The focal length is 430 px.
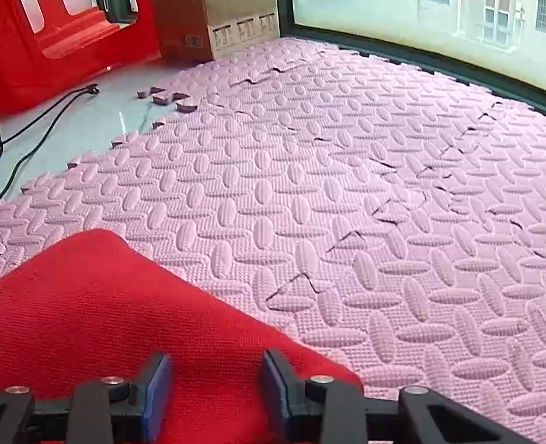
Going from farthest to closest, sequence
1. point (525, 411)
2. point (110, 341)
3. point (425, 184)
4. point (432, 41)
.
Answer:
point (432, 41), point (425, 184), point (525, 411), point (110, 341)

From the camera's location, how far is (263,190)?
34.9 centimetres

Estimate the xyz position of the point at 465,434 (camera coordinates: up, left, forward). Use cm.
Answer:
(-4.0, -3.9, 7.1)

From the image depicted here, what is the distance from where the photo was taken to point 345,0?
681mm

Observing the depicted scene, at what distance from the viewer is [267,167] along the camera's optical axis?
379 mm

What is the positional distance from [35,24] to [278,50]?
0.622 m

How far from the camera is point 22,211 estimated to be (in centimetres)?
34.6

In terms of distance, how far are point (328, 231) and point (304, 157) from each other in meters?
0.108

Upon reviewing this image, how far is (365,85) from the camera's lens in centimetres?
52.8

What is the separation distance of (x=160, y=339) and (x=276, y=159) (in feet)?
0.832

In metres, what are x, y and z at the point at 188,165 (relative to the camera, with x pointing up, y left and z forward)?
(0.052, 0.076, 0.390)

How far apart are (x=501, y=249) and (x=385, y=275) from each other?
0.098 metres

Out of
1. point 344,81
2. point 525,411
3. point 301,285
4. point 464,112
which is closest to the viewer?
point 525,411

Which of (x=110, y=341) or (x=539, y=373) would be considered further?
(x=539, y=373)

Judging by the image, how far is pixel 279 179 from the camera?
1.184 feet

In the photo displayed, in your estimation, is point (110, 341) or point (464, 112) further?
point (464, 112)

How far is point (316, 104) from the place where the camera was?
1.594 feet

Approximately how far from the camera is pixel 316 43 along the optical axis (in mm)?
699

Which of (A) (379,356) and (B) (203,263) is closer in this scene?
(A) (379,356)

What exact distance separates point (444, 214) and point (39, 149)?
447 mm

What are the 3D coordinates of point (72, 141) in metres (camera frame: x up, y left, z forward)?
(0.100, 0.235, 0.473)

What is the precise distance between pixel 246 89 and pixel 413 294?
0.374 m

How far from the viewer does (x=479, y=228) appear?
11.90 inches
